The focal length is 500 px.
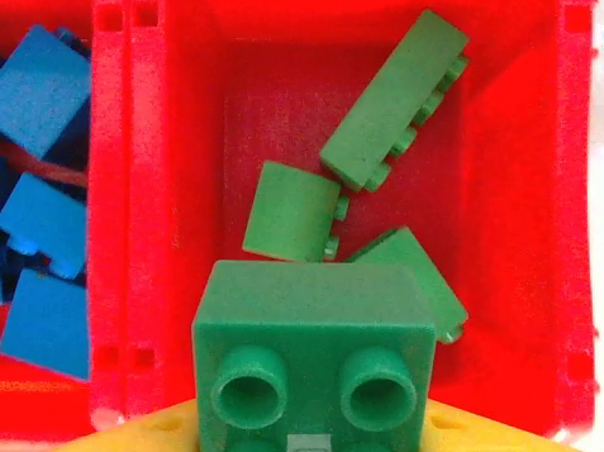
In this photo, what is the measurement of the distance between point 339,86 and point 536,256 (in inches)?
4.16

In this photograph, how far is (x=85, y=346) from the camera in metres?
0.173

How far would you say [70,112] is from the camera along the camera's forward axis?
17.4cm

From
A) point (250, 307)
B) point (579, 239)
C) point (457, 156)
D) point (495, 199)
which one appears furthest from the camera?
point (457, 156)

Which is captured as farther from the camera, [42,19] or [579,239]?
[42,19]

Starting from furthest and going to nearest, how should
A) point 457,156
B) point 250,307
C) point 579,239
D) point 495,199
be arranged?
point 457,156 → point 495,199 → point 579,239 → point 250,307

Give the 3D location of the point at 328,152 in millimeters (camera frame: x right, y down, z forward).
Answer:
(9, -25, 172)

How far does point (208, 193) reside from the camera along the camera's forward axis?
176mm

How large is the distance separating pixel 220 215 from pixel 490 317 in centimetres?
10.7

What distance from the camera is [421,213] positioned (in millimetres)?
202

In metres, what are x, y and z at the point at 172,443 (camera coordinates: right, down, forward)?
(-0.019, 0.032, 0.071)

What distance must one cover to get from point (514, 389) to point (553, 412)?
0.024 m

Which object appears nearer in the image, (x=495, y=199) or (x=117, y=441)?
(x=117, y=441)

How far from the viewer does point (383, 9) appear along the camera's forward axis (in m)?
0.175

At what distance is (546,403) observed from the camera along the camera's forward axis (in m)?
0.131

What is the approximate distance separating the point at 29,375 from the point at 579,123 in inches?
8.62

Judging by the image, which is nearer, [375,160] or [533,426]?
[533,426]

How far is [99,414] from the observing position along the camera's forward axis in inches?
5.07

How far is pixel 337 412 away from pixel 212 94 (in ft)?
0.465

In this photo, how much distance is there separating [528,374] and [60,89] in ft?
0.585

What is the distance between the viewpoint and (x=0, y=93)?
17.5 cm

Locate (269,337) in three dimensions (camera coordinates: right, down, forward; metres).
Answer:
(-0.004, 0.014, 0.063)

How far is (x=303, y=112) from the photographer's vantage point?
0.205 metres
